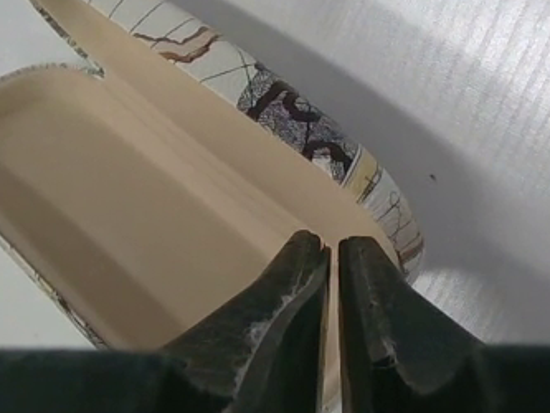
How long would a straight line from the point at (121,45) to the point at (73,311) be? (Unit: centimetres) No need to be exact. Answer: 7
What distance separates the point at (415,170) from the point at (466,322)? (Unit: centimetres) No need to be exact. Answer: 4
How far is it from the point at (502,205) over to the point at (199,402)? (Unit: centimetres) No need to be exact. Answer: 13
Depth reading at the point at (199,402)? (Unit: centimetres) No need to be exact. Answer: 4
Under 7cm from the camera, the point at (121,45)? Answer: No
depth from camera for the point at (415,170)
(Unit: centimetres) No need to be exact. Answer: 17
